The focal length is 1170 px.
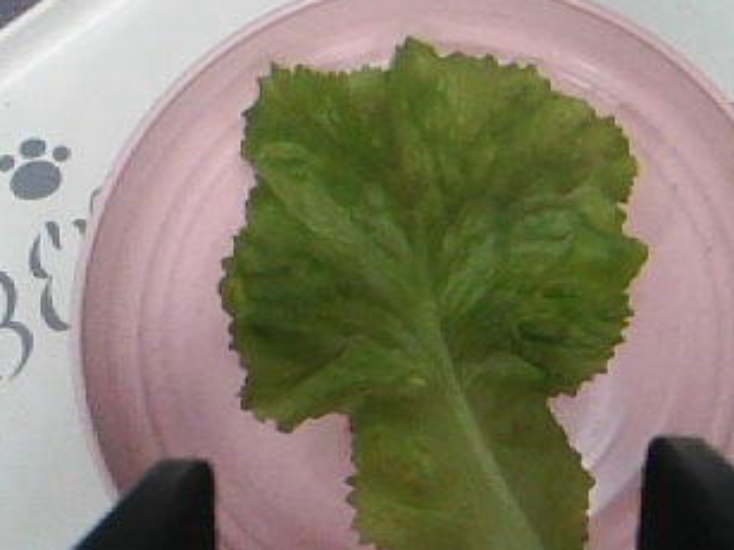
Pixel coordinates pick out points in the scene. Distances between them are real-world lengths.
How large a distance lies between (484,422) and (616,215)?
73mm

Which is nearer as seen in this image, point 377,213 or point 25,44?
point 377,213

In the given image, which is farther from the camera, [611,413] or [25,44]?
[25,44]

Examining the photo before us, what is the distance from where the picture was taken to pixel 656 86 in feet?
1.085

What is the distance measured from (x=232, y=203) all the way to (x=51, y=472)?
0.290 ft

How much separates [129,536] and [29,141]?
0.910 ft

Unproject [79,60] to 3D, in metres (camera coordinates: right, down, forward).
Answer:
(-0.087, -0.065, 0.361)

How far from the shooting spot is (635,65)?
0.332 metres

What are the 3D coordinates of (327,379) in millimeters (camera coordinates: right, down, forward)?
(-10, 27, 310)

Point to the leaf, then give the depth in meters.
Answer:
[434, 305], 0.312 meters

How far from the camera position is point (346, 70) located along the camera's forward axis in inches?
13.43

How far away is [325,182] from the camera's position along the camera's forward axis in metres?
0.322

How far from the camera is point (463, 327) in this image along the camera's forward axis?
0.311 m

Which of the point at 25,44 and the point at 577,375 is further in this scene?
the point at 25,44

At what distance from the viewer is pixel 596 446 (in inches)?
12.54

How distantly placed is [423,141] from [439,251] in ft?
0.110

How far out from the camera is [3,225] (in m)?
0.349

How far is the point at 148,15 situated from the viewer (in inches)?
14.29
